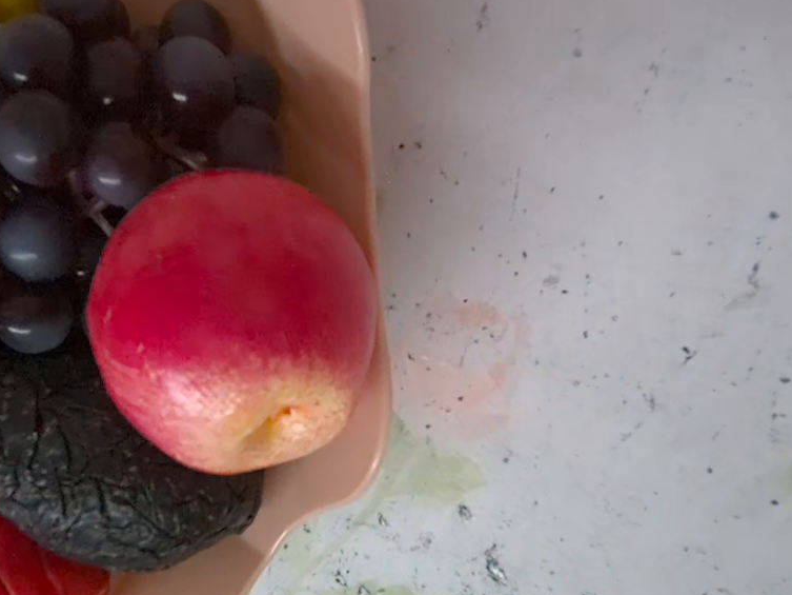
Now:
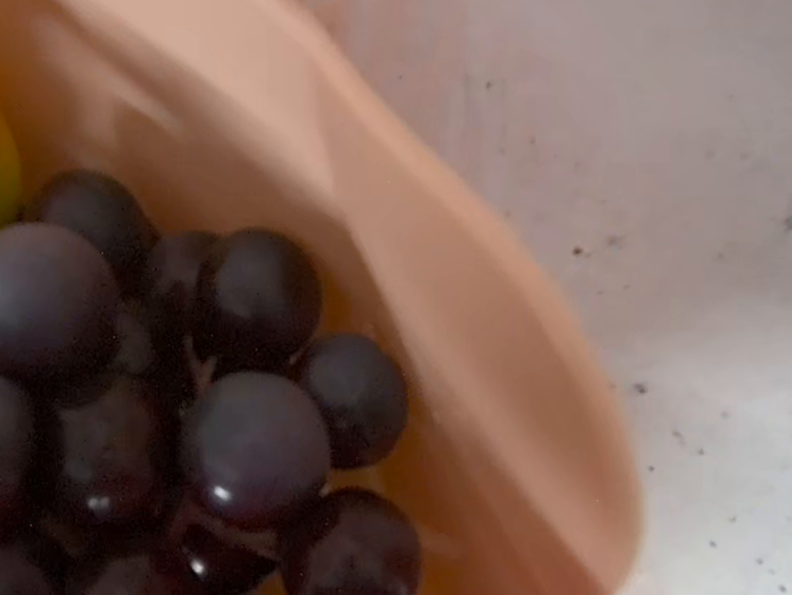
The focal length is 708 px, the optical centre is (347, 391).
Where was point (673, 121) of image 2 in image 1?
out of view
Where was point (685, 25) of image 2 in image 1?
out of view
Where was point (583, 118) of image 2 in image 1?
out of view
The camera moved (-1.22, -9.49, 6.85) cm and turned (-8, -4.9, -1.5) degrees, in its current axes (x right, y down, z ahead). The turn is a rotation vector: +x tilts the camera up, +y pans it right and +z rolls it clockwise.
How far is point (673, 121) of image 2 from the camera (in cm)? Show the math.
Match in image 1: out of view, so can't triangulate
Estimated depth ≈ 10.7 cm
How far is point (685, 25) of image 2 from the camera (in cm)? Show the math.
Match in image 1: out of view, so can't triangulate
Estimated depth ≈ 10.1 cm
